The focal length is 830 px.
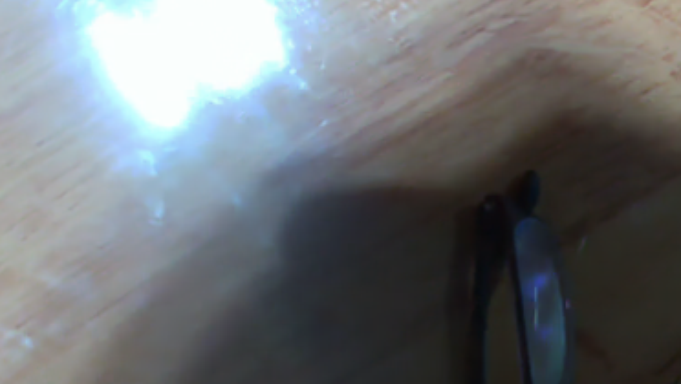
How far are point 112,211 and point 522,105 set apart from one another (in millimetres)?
106

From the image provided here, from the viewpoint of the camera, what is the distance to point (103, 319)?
207 millimetres

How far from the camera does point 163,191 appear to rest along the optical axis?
206 millimetres

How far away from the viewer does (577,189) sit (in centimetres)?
21.6

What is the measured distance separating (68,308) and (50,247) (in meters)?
0.015

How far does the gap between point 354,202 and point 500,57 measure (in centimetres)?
5.2

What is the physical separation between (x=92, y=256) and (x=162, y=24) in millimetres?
58

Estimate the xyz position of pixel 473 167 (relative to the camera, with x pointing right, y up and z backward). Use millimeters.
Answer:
(34, 6, -213)

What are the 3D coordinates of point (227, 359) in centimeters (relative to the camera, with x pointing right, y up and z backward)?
(-2.9, -4.3, -21.1)

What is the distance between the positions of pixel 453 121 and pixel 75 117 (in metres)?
0.091

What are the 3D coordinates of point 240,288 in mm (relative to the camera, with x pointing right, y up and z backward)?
(-25, -24, -210)

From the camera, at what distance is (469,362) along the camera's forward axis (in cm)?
21.8

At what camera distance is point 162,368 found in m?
0.210

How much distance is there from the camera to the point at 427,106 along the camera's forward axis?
210 mm

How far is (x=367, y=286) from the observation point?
0.699 feet

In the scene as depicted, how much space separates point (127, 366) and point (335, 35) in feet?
0.318

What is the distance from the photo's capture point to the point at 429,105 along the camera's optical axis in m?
0.210

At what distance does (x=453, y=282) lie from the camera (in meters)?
0.215
